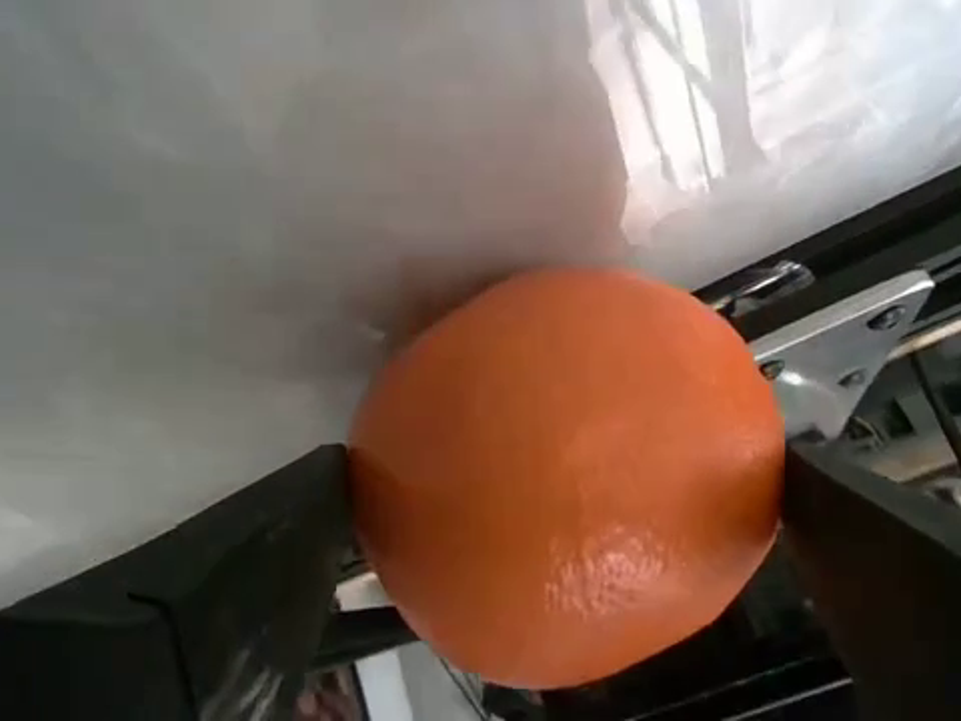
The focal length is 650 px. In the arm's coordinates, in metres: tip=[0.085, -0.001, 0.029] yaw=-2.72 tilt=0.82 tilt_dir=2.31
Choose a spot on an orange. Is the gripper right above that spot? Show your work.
Orange: at (569, 471)
Spot straight below the gripper: (488, 274)
Gap right in the picture ≈ -0.004 m
Gap up in the picture ≈ 0.020 m, ignoring height (the point only appears below the landing spot because of the viewpoint)
Picture right, in the arm's axes = (cos(yaw), sin(yaw)) = (cos(-2.72), sin(-2.72)) = (-0.912, -0.409)
Picture up, in the arm's axes = (-sin(yaw), cos(yaw)) = (0.409, -0.912)
Move = gap right · picture right + gap up · picture up = -0.004 · (-0.912, -0.409) + 0.020 · (0.409, -0.912) = (0.012, -0.017) m
New position = tip + move = (0.085, -0.001) + (0.012, -0.017) = (0.097, -0.018) m
Length of the move = √(0.012² + (-0.017)²) = 0.021 m
Lined up (within 0.02 m)? 0.021 ≥ 0.02, so no
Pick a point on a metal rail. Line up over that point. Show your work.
Metal rail: at (839, 351)
Spot straight below the gripper: (488, 274)
Gap right in the picture ≈ 0.089 m
Gap up in the picture ≈ -0.046 m
Picture right, in the arm's axes = (cos(yaw), sin(yaw)) = (cos(-2.72), sin(-2.72)) = (-0.912, -0.409)
Picture up, in the arm's axes = (-sin(yaw), cos(yaw)) = (0.409, -0.912)
Move = gap right · picture right + gap up · picture up = 0.089 · (-0.912, -0.409) + (-0.046) · (0.409, -0.912) = (-0.100, 0.006) m
New position = tip + move = (0.085, -0.001) + (-0.100, 0.006) = (-0.015, 0.005) m
Length of the move = √((-0.100)² + 0.006²) = 0.100 m
Lined up already (within 0.02 m)? 0.100 ≥ 0.02, so no
